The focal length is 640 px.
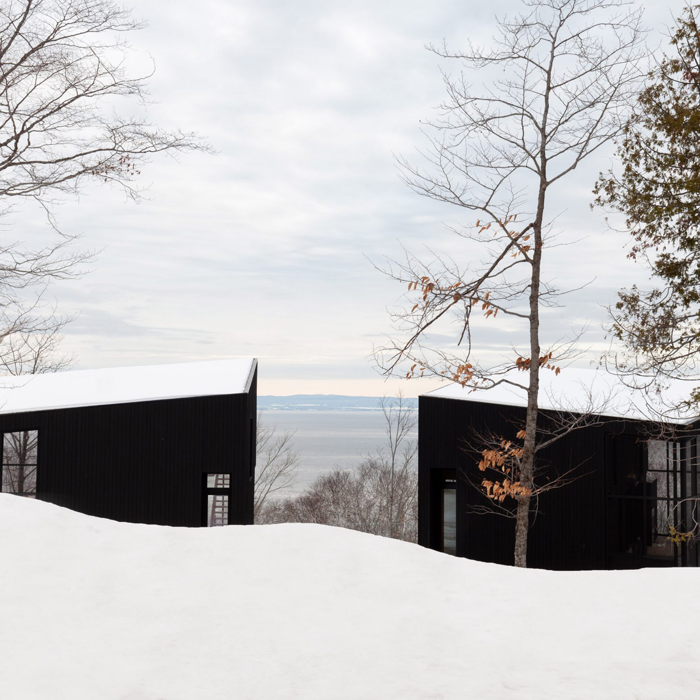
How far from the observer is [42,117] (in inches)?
371

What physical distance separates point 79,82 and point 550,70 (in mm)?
8070

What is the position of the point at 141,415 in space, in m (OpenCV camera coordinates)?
(-4.47, 1.39, 13.77)

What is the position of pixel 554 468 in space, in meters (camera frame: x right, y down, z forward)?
(4.30, 2.50, 13.55)

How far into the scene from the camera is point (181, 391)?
46.9 ft

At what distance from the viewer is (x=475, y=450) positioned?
13.8 m

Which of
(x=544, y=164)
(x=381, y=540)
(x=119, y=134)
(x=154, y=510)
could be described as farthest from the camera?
(x=154, y=510)

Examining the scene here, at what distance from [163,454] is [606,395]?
962cm

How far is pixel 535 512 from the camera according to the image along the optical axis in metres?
13.3

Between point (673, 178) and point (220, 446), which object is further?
point (220, 446)

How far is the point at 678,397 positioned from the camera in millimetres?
13859

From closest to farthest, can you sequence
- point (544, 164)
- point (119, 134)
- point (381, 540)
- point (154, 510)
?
point (381, 540)
point (119, 134)
point (544, 164)
point (154, 510)

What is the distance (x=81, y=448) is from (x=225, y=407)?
10.4 feet

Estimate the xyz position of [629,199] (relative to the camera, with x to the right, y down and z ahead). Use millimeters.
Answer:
(4507, -2438, 10391)

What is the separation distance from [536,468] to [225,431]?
6432 mm

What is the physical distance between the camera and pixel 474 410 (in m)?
14.4

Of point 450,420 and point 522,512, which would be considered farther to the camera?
point 450,420

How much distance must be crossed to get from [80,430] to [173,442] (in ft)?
6.61

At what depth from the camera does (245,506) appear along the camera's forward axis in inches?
554

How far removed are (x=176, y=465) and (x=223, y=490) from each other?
1.22 metres

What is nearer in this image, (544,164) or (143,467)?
(544,164)

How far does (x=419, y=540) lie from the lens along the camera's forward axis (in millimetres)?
15398

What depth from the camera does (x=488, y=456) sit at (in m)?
10.4
